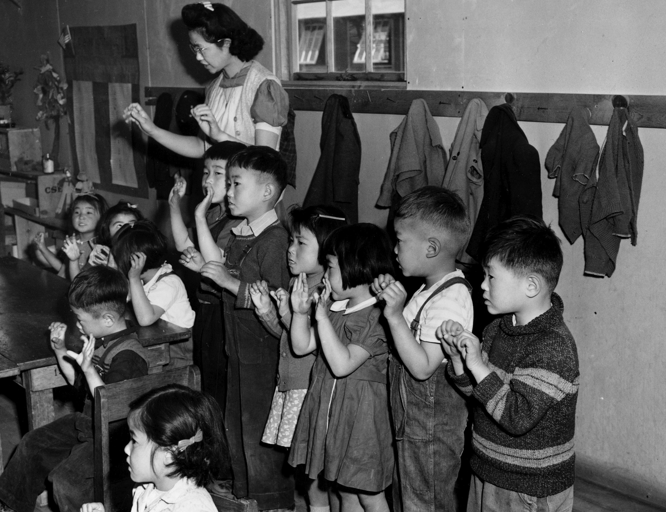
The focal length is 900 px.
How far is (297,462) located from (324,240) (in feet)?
2.24

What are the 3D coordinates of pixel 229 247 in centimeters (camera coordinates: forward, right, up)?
(312, -36, 3)

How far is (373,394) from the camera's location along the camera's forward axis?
260cm

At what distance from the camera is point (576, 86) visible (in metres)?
3.34

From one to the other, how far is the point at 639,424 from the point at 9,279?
2739 mm

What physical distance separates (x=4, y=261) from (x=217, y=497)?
2.90m

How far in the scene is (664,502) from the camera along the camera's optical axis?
129 inches

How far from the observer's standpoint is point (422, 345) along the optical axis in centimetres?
234

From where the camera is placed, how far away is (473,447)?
2.24 metres

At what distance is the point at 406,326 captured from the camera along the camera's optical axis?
226 centimetres

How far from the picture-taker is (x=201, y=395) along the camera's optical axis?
2080 mm

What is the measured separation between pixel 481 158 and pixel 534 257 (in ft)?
4.71

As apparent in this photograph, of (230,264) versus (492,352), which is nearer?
(492,352)

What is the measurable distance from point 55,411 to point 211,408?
2.38 metres

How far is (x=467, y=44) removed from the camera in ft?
12.1

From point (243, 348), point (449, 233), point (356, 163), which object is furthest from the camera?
point (356, 163)

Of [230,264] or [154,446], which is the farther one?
[230,264]

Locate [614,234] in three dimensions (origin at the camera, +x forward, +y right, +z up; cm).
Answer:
(324, 102, 8)

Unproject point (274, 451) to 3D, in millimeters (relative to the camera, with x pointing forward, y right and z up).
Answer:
(3108, -203, -682)

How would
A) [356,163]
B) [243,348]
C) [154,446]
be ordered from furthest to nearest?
[356,163] > [243,348] > [154,446]

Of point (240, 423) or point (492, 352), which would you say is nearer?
point (492, 352)

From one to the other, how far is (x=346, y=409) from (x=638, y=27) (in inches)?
66.3

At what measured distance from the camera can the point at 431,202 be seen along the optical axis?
2443 mm
